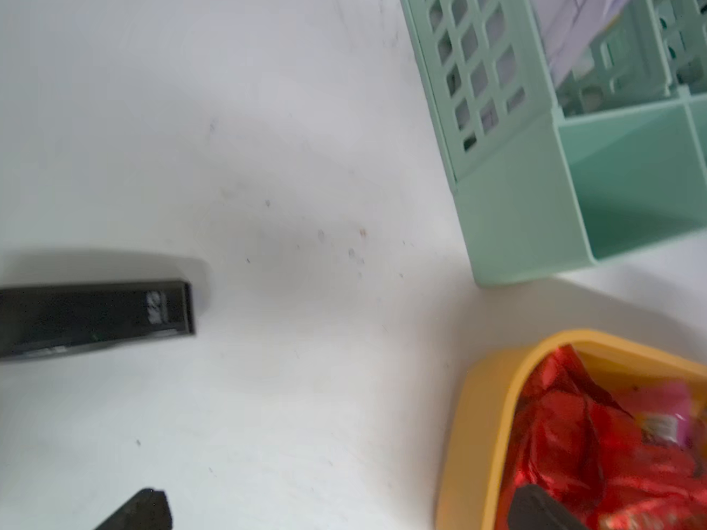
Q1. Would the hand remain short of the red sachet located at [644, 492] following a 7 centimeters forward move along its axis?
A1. no

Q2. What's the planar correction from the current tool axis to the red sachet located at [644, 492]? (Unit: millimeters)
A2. right by 126 millimeters, then down by 47 millimeters

